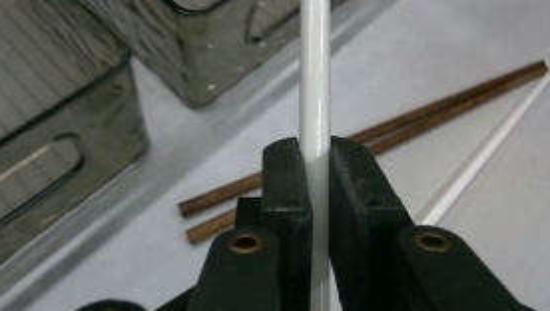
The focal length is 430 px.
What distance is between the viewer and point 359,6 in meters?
0.29

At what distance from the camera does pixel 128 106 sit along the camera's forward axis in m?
0.18

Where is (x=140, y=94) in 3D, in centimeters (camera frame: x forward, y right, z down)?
(23.8, -7.4, -3.4)

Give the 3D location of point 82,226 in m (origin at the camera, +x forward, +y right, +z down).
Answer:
(0.204, -0.090, 0.033)

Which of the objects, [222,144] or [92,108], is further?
[222,144]

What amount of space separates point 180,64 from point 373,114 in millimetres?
114

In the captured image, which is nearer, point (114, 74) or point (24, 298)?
point (114, 74)

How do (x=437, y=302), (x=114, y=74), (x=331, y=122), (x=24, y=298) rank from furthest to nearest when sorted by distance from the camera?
(x=331, y=122)
(x=24, y=298)
(x=114, y=74)
(x=437, y=302)

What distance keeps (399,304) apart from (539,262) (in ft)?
0.64

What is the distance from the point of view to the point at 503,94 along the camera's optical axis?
26.9 centimetres

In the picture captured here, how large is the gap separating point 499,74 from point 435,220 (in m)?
0.12

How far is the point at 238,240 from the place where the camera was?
0.07m

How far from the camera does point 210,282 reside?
0.06 meters

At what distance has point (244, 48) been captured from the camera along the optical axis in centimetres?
22.0

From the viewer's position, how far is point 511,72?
10.84 inches

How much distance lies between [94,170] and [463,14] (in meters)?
0.26

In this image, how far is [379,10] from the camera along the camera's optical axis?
0.29 m
